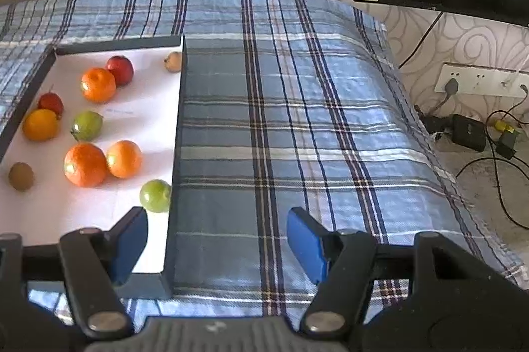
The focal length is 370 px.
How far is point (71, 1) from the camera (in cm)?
58.0
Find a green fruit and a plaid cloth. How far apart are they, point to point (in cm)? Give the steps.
Green fruit: pixel (154, 195), depth ≈ 27.7 cm
Plaid cloth: pixel (299, 111), depth ≈ 38.3 cm
Difference across the image ≈ 14.9 cm
Depth difference = 38.3 - 27.7 = 10.6 cm
Distance = √(difference across the image² + depth difference²) = √(14.9² + 10.6²) = 18.3 cm
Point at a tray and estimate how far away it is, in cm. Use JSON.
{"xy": [143, 111], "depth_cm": 38.8}
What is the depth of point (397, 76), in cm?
49.6
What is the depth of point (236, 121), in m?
0.377
